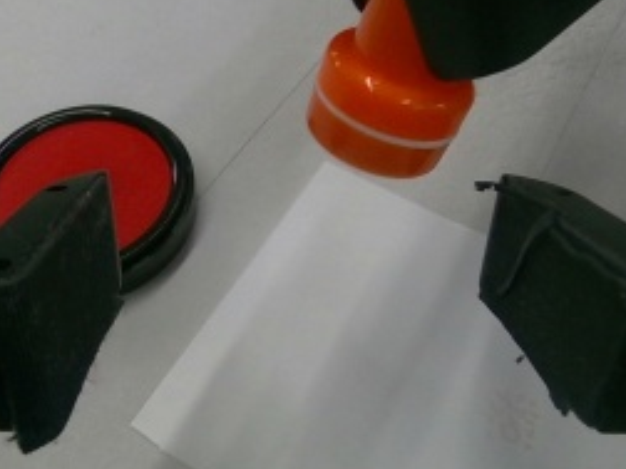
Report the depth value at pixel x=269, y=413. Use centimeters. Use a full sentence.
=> From the lens, pixel x=269, y=413 is about 13.9 cm away.
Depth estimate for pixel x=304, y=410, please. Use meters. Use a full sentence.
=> Pixel x=304, y=410 sits 0.140 m from the camera.
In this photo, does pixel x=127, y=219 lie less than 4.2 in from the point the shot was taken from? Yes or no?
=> No
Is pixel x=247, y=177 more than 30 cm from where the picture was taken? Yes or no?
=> No
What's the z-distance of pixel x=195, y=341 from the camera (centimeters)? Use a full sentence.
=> Pixel x=195, y=341 is at a depth of 14.8 cm.
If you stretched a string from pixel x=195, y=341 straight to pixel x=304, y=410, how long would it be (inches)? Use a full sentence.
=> The actual distance between pixel x=195, y=341 and pixel x=304, y=410 is close to 1.4 in.
